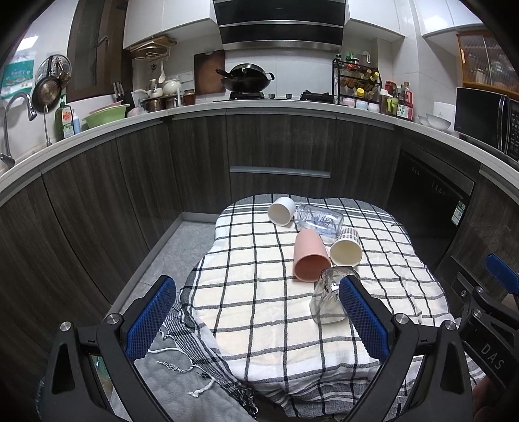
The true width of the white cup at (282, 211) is 6.7 cm.
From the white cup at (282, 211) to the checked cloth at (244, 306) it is 28.1 cm.
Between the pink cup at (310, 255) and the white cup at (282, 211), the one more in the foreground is the pink cup.
